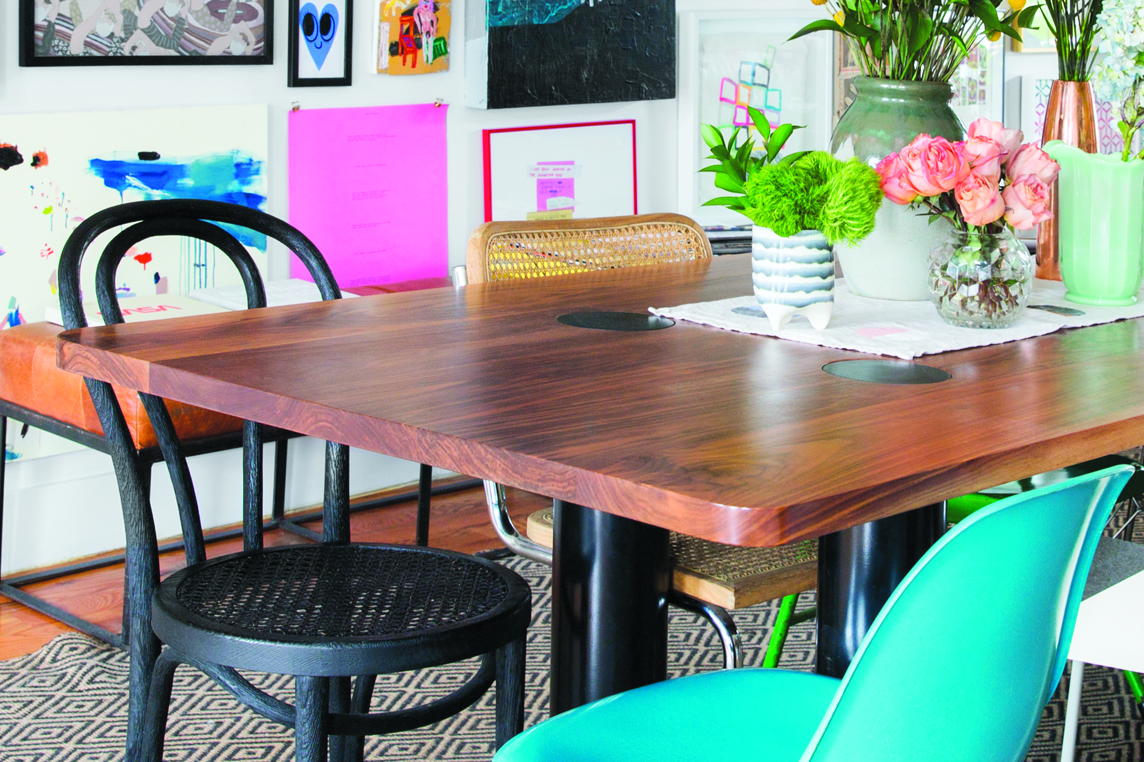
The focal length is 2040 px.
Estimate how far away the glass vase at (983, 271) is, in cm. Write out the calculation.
Edge pixels: (930, 272), (1035, 272)
True size ≈ 13.9 cm
Size in the image = 1035 − 930 = 105 px
Depth = focal length × true size / size in the image = 2040 × 13.9 / 105 = 270.1 cm
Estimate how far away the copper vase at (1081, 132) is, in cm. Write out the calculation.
Edge pixels: (1065, 79), (1058, 279)
True size ≈ 30.0 cm
Size in the image = √((1065 − 1058)² + (279 − 79)²) = 200 px
Depth = focal length × true size / size in the image = 2040 × 30.0 / 200 = 306.0 cm
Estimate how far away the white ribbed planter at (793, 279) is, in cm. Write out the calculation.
Edge pixels: (770, 229), (771, 332)
True size ≈ 13.8 cm
Size in the image = √((771 − 770)² + (332 − 229)²) = 103 px
Depth = focal length × true size / size in the image = 2040 × 13.8 / 103 = 273.3 cm
